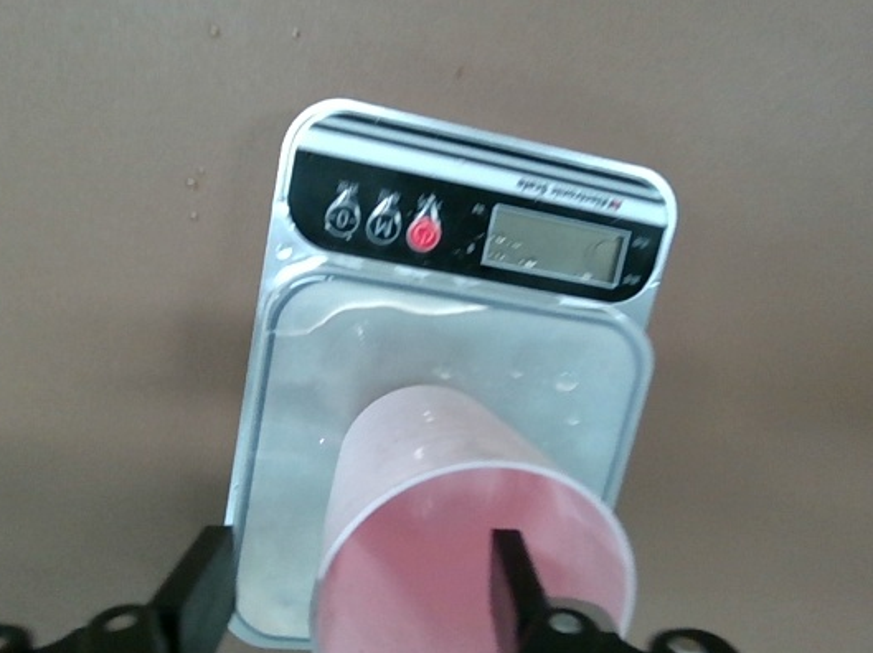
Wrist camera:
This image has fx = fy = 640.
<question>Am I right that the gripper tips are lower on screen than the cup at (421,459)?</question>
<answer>Yes</answer>
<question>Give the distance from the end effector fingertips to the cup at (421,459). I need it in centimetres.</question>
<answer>About 3.5 centimetres</answer>
